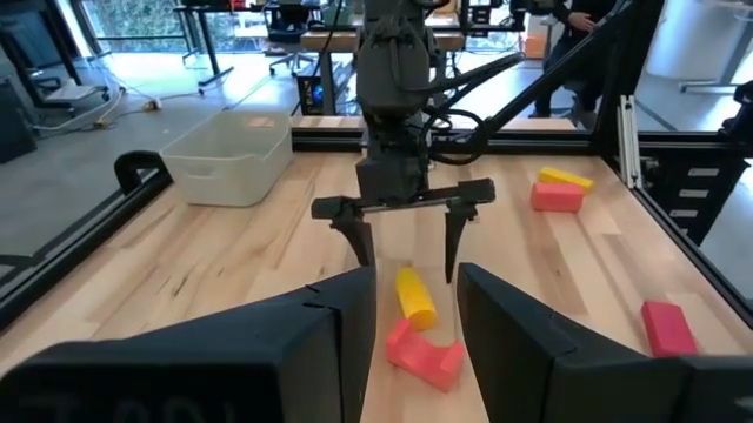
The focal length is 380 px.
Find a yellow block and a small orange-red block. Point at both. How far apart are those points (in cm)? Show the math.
Yellow block: at (417, 303), depth ~ 36.9 cm
Small orange-red block: at (555, 197), depth ~ 52.5 cm
Offset in the image plane ~ 23.5 cm
Depth offset = 52.5 - 36.9 = 15.6 cm
Straight-line distance = sqrt(offset in the image plane**2 + depth offset**2) = sqrt(23.5**2 + 15.6**2) = 28.2 cm
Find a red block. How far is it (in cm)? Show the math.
Pixel: (432, 362)
Edges: (390, 336), (459, 370)
Size in pixels = sqrt((459 - 390)**2 + (370 - 336)**2) = 77 px
Physical size ~ 6.4 cm
Distance from the camera = focal length * physical size / size in pixels = 380 * 6.4 / 77 = 31.6 cm
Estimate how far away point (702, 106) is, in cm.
312.8
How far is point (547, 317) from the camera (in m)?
0.071
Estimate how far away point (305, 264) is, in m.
0.452
